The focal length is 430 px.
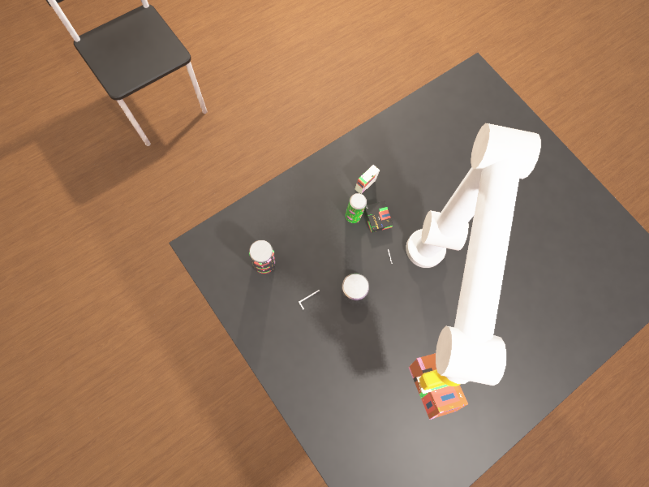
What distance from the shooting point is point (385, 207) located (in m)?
1.43

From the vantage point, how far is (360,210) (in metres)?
1.32

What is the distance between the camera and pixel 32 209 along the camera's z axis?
2.31 m

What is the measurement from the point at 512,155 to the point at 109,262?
2.08 metres

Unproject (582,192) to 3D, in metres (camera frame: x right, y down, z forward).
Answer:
(0.919, -0.180, 1.522)

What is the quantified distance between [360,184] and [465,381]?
73.4 cm

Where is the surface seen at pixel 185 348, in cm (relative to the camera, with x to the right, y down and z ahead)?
(-70.1, 52.9, 215.4)

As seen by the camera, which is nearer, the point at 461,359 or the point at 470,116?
the point at 461,359

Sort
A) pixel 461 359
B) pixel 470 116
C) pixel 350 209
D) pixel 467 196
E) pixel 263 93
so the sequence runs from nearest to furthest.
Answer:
pixel 461 359
pixel 467 196
pixel 350 209
pixel 470 116
pixel 263 93

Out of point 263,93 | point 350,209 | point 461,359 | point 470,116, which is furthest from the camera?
point 263,93

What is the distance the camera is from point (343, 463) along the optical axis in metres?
1.22

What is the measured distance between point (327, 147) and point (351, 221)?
0.29 m

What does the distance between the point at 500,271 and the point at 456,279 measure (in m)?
0.57

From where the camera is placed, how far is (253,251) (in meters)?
1.23

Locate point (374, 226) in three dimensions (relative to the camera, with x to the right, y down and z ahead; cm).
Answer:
(16.4, -5.5, 140.4)

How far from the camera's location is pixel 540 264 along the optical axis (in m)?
1.43

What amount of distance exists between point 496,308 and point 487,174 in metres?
0.27

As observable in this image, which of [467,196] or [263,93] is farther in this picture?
[263,93]

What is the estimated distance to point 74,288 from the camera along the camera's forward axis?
220.5 cm

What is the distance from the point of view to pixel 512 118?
1593mm

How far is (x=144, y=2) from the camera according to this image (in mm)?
2153

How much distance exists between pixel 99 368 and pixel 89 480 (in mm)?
493
